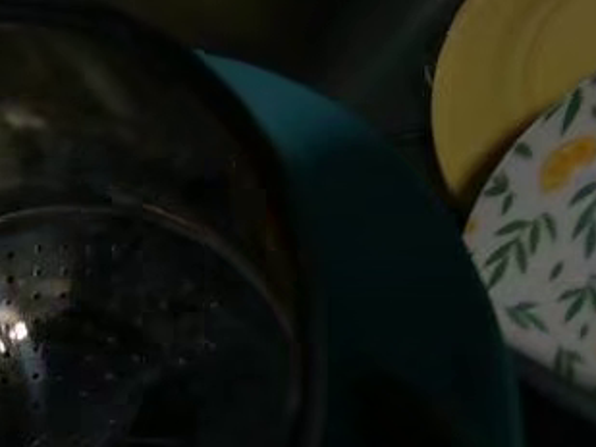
depth of the point at (515, 230)
[A] 30.8 centimetres
[B] 83.0 centimetres
[C] 50.6 centimetres
A
depth of the point at (539, 276)
[A] 30.7 centimetres
[B] 62.1 centimetres
A
depth of the point at (460, 39)
[A] 27.8 centimetres
[B] 41.1 centimetres
B
depth of the point at (481, 315)
[A] 14.2 centimetres
[B] 8.4 centimetres
A
depth of the point at (504, 388)
[A] 7.4 centimetres
[B] 13.8 centimetres
B
